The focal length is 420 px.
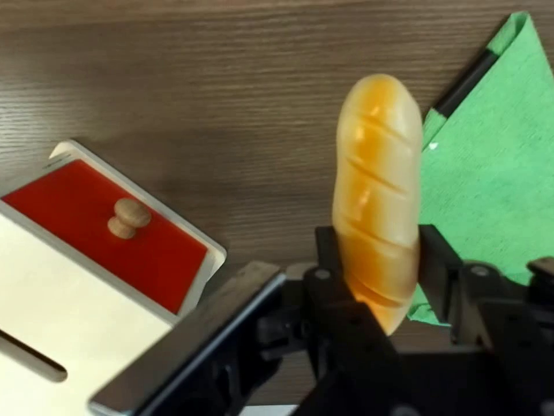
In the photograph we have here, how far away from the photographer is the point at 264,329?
3.94 inches

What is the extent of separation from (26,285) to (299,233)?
0.598 ft

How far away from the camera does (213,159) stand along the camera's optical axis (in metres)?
0.32

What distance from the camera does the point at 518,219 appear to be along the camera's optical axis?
0.31m

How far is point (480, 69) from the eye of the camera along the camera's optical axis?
273 mm

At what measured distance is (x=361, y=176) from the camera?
0.14 m

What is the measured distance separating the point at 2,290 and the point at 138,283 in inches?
2.70

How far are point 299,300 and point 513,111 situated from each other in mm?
245

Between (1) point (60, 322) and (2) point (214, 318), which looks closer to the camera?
(2) point (214, 318)

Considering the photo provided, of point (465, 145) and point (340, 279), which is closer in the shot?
point (340, 279)

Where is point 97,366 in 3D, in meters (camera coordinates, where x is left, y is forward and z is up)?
(0.104, 0.256, -0.093)

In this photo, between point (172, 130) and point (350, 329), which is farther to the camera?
point (172, 130)

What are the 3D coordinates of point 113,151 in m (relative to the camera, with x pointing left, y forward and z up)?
(0.123, 0.330, 0.043)

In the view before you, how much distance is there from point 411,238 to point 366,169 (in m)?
0.03

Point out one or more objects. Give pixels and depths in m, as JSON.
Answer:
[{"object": "green cloth", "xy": [517, 174], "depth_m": 0.297}, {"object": "table", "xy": [240, 75], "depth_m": 0.299}, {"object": "red-and-white box", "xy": [68, 289], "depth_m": 0.240}]

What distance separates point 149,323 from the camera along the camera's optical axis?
24.4cm

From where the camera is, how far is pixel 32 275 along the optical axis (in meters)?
0.24

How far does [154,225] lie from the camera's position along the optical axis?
31.6 centimetres
